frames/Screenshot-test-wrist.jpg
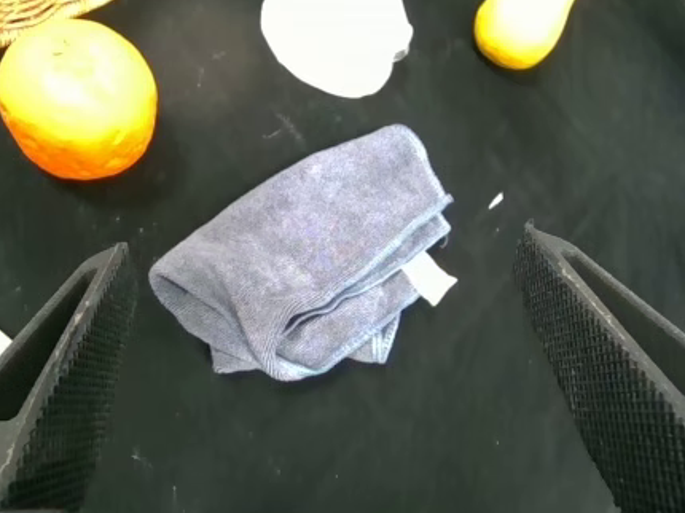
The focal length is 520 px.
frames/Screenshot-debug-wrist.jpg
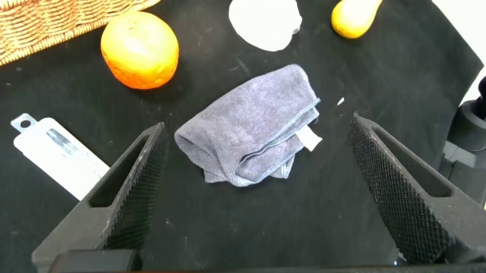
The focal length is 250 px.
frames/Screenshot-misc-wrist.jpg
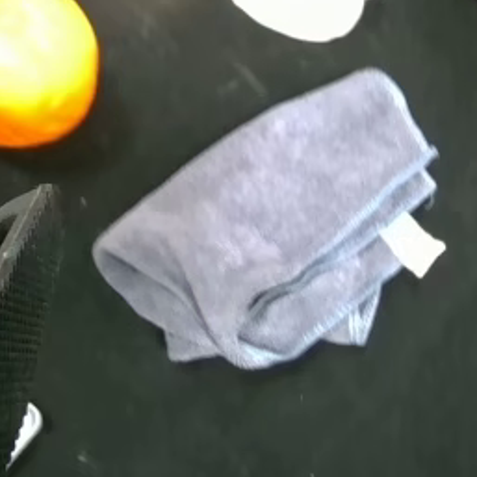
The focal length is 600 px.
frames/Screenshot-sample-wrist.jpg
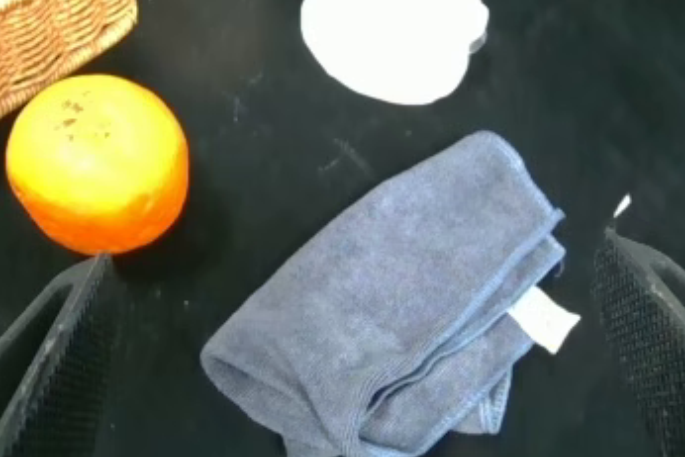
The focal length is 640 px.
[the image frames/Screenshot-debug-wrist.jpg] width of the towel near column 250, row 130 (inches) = 4.7
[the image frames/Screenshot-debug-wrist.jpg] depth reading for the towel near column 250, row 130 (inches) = 10.9
